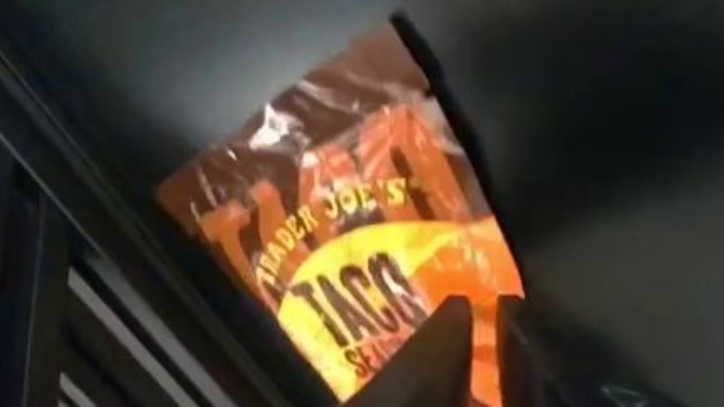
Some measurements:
The orange-red taco packet at (353, 293) lies at roughly 13.6 cm from the camera.
The estimated depth of point (360, 242) from the camera is 12.9 cm.
In terms of distance to the camera, between point (201, 284) and point (498, 201) the larger belongs to point (201, 284).
Point (372, 215) lies at roughly 12.4 cm from the camera.
